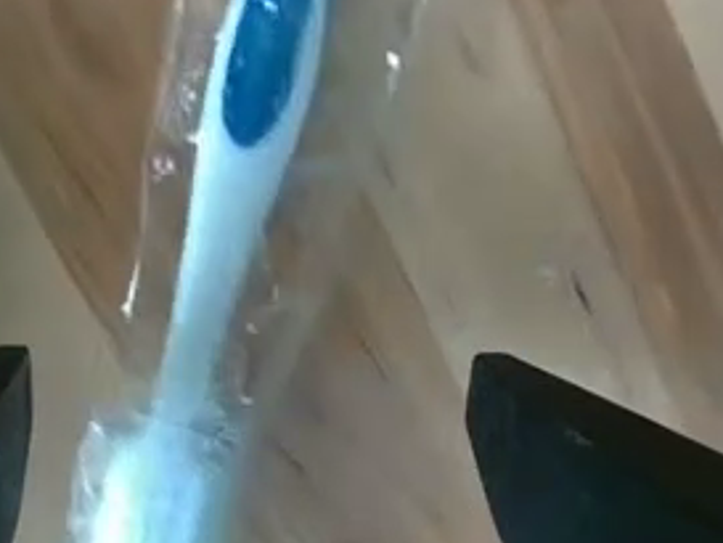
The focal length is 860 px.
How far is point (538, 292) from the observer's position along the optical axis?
0.411ft

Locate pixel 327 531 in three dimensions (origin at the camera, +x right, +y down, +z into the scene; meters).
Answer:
(-0.006, 0.039, 0.132)

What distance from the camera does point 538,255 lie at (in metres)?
0.124

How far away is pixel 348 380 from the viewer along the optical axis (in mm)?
127

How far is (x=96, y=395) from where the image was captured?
0.124m

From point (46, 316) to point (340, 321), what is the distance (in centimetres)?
4.3

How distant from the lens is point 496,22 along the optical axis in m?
0.116

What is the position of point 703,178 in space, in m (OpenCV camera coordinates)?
(0.043, -0.012, 0.123)

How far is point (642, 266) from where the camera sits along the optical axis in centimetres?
12.5

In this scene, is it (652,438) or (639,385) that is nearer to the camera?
(652,438)

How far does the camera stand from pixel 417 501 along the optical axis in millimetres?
132

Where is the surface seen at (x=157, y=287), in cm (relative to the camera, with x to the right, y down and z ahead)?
(-2.9, 0.2, 12.1)

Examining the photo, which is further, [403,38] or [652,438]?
[403,38]

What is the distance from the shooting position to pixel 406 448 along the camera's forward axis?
0.426ft

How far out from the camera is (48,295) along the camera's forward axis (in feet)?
0.394

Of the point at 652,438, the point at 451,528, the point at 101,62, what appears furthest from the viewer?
the point at 451,528

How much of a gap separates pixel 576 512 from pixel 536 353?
0.133 feet

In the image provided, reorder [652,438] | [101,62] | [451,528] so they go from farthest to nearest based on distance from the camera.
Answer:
[451,528], [101,62], [652,438]

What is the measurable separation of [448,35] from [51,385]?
7.5 centimetres

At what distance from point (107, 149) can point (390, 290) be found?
0.044 meters

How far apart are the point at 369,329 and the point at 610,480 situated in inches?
1.88

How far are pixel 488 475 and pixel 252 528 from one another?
0.142 ft
